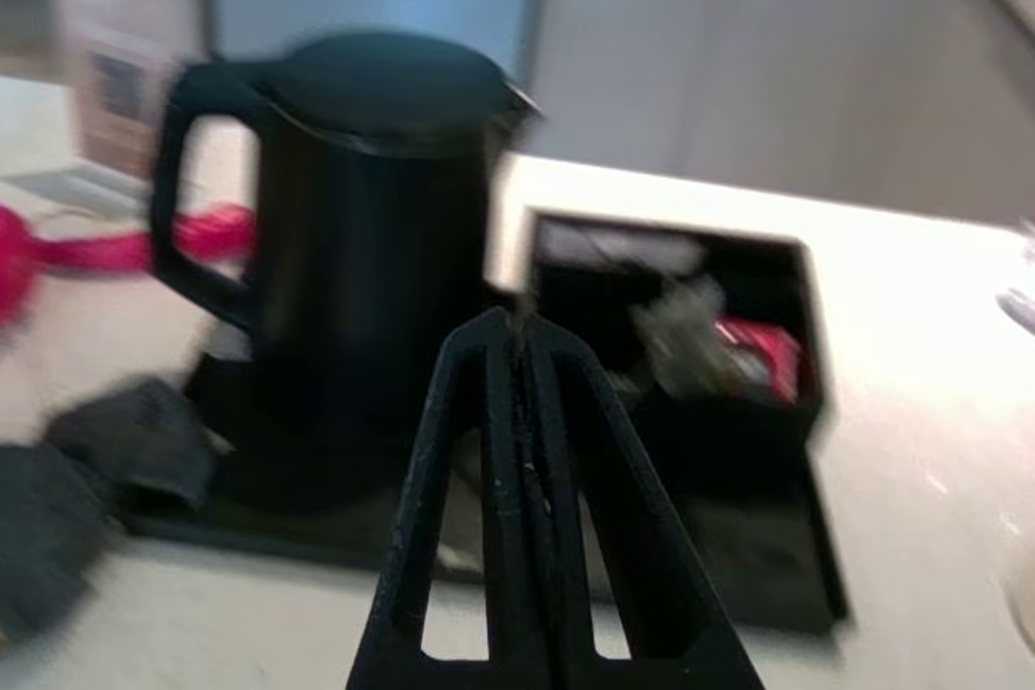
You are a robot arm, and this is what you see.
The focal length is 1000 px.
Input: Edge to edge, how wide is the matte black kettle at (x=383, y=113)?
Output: The real width of the matte black kettle at (x=383, y=113) is roughly 17 centimetres.
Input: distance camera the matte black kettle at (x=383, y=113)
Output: The distance from the camera to the matte black kettle at (x=383, y=113) is 45 centimetres.
